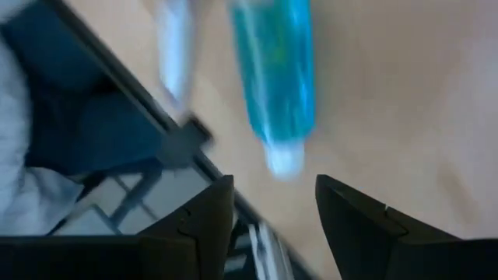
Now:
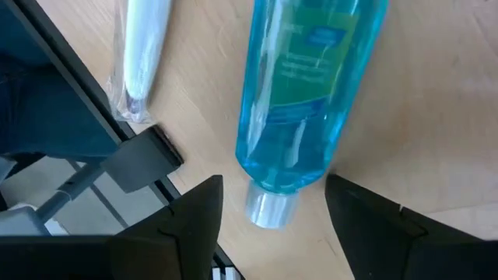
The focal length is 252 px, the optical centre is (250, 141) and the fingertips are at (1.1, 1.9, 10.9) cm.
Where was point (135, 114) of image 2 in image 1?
[179, 111]
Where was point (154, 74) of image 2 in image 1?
[189, 78]
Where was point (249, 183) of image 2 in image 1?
[263, 143]
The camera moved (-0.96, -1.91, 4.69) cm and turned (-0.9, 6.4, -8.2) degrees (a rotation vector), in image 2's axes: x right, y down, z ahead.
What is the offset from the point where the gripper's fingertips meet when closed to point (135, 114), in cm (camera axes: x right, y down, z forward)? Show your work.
In image 1: (179, 111)
Lens distortion: small
Without the rotation = (179, 111) rotated by (0.9, -6.4, 8.2) degrees = (153, 93)
Disparity in y = 93 - 114 = -21 px
Pixels from centre = 93 - 141 = -48 px
Depth = (focal length * move down - pixels from centre * move ahead) / disparity = (252 * (-1.91) - (-48) * 4.69) / (-21) = (-481.32 - (-225.12)) / (-21) = -256.2 / (-21) = 12.2 cm
Right of the camera = (x - centre x) * depth / focal length = (135 - 250) * 12.2 / 252 = -5.6 cm
Down from the camera = (y - centre y) * depth / focal length = (114 - 141) * 12.2 / 252 = -1.3 cm
Offset = (right, down, depth) - fingertips = (-5.6, -1.3, 12.2) - (1.1, 1.9, 10.9) = (-6.7, -3.2, 1.3) cm
Is that point where the fingertips would close? no
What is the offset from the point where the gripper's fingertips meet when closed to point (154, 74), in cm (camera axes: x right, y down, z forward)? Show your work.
In image 1: (189, 78)
Lens distortion: small
Without the rotation = (189, 78) rotated by (0.9, -6.4, 8.2) degrees = (168, 61)
Disparity in x = 168 - 154 = 14 px
Pixels from centre = 168 - 250 = -82 px
Depth = (focal length * move right - pixels from centre * move ahead) / disparity = (252 * (-0.96) - (-82) * 4.69) / 14 = (-241.92 - (-384.58)) / 14 = 142.66 / 14 = 10.2 cm
Right of the camera = (x - centre x) * depth / focal length = (154 - 250) * 10.2 / 252 = -3.9 cm
Down from the camera = (y - centre y) * depth / focal length = (74 - 141) * 10.2 / 252 = -2.7 cm
Offset = (right, down, depth) - fingertips = (-3.9, -2.7, 10.2) - (1.1, 1.9, 10.9) = (-5.0, -4.6, -0.7) cm
Is that point where the fingertips would close? no
